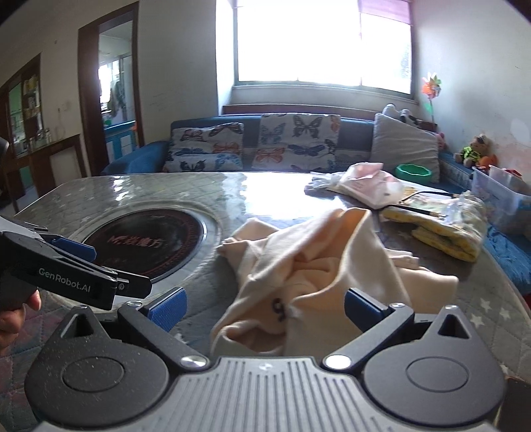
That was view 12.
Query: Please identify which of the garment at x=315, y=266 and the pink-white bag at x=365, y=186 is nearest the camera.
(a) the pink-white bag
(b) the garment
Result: b
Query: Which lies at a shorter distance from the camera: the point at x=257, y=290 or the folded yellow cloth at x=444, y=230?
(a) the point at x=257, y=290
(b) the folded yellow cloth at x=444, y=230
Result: a
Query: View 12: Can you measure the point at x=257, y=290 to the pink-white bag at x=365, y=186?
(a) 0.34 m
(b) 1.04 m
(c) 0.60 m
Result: a
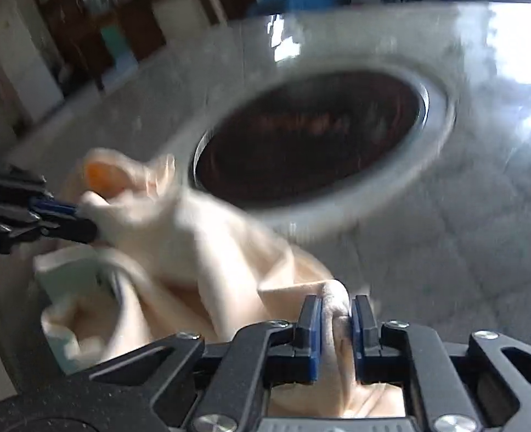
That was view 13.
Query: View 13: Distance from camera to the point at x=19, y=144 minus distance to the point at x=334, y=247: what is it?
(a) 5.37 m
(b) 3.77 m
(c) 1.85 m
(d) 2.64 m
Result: b
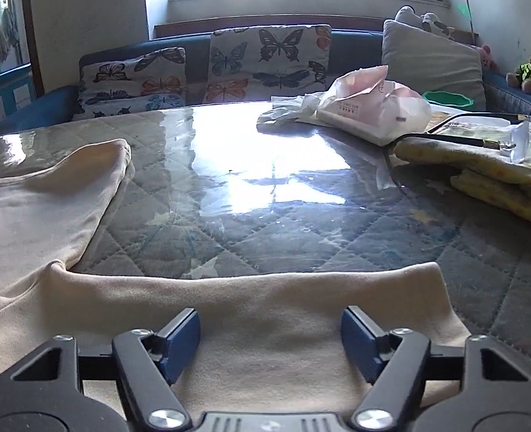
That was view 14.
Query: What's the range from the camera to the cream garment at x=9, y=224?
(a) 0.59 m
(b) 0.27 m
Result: b
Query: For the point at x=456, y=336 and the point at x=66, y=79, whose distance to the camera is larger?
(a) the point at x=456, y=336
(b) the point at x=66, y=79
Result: b
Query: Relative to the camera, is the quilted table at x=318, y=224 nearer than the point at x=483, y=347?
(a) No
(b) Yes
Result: a
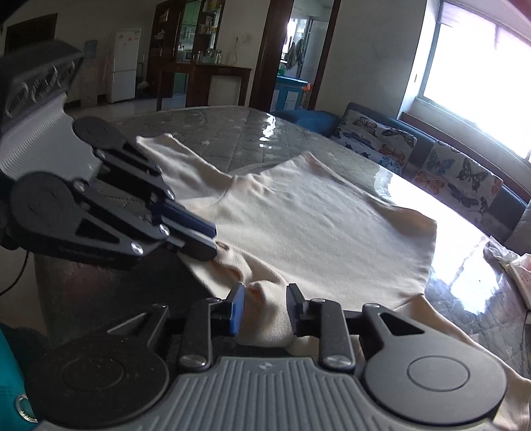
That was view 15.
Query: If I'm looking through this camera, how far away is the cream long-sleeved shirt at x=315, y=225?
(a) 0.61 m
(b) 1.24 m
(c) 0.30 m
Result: c
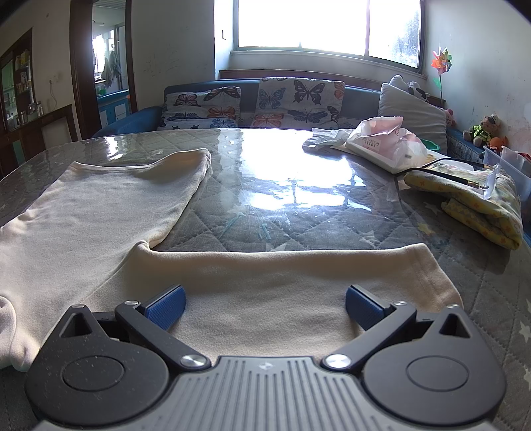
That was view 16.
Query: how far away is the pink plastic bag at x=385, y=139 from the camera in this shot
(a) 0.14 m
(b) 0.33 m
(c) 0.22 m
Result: b
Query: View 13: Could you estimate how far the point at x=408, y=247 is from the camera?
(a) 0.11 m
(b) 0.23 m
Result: b
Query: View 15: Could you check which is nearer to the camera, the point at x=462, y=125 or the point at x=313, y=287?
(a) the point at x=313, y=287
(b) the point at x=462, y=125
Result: a
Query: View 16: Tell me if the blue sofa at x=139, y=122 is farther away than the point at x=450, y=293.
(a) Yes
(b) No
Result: a
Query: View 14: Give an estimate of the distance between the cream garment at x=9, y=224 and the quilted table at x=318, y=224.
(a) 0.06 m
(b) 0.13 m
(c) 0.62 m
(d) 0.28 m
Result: d
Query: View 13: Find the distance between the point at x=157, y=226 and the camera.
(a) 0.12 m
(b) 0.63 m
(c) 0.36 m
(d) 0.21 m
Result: d
